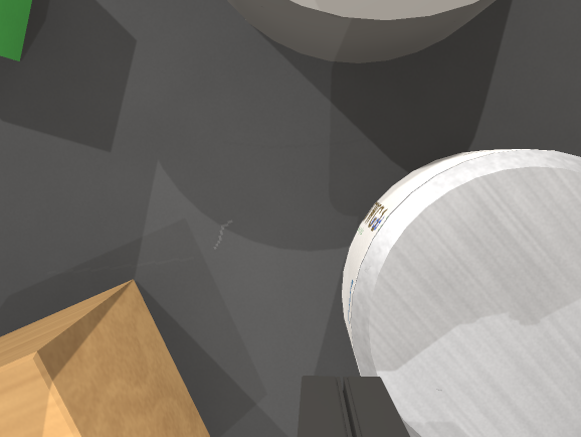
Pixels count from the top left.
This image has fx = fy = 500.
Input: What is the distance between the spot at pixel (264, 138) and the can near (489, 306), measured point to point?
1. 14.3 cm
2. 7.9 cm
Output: 2.
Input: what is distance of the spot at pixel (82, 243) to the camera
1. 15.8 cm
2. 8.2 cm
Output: 1.
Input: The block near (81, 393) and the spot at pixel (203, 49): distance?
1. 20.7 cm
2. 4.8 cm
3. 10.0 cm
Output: 3.
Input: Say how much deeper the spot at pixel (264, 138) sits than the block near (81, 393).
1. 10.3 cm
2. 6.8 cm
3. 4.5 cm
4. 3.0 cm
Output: 3.
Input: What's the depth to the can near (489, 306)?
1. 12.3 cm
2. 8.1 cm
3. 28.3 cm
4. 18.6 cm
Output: 1.
